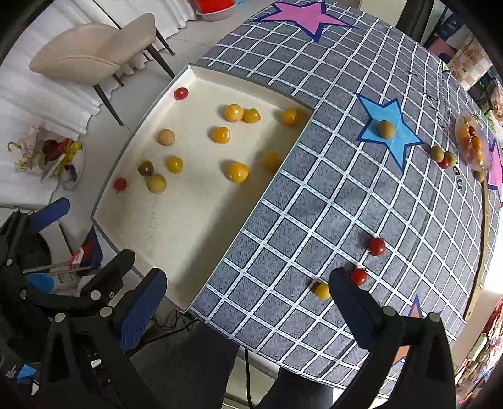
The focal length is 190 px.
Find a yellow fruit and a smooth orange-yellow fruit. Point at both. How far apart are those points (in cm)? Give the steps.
Yellow fruit: pixel (238, 170), depth ≈ 21.2 cm
Smooth orange-yellow fruit: pixel (220, 134), depth ≈ 22.0 cm
Offset in the image plane ≈ 5.4 cm
Depth offset = 22.0 − 21.2 = 0.8 cm
Distance = √(offset in the image plane² + depth offset²) = √(5.4² + 0.8²) = 5.5 cm
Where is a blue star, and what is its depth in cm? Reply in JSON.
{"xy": [404, 138], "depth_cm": 20.1}
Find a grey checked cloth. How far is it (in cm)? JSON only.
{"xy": [339, 191], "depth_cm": 21.5}
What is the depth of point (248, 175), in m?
0.23
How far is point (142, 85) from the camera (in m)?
0.93
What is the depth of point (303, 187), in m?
0.22
